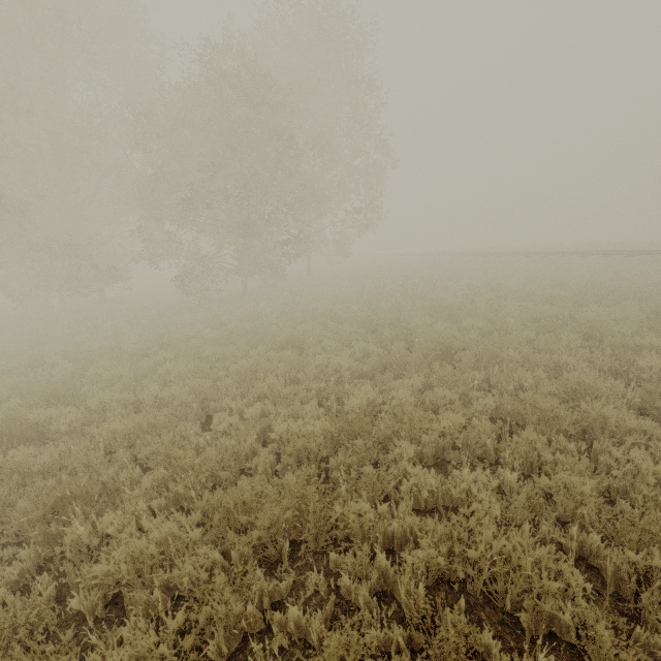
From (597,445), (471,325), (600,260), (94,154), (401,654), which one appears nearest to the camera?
(401,654)

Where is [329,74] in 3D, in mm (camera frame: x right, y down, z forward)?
(-30, -14828, 19172)

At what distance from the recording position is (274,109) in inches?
582

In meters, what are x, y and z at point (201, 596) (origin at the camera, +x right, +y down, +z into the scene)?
(-1.05, 2.18, 2.71)

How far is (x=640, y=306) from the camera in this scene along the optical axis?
9.56 metres

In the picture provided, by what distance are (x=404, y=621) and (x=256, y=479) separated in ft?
7.67

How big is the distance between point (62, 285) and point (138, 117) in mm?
8483

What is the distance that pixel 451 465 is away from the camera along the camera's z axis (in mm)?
4527

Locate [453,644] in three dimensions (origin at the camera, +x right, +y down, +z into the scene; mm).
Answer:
(864, 2202, 2314)

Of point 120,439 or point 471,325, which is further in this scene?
point 471,325

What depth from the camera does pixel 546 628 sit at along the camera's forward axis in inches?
105

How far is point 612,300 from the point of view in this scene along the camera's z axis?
11312 millimetres

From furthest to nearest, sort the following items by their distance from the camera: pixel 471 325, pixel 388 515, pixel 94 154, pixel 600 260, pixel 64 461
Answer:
pixel 600 260
pixel 94 154
pixel 471 325
pixel 64 461
pixel 388 515

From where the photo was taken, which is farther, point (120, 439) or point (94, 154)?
point (94, 154)

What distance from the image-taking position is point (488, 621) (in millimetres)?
2805

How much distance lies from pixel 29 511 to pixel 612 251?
2916 cm

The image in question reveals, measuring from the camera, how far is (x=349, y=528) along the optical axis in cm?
366

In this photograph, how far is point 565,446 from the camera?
450 cm

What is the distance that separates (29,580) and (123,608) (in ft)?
4.27
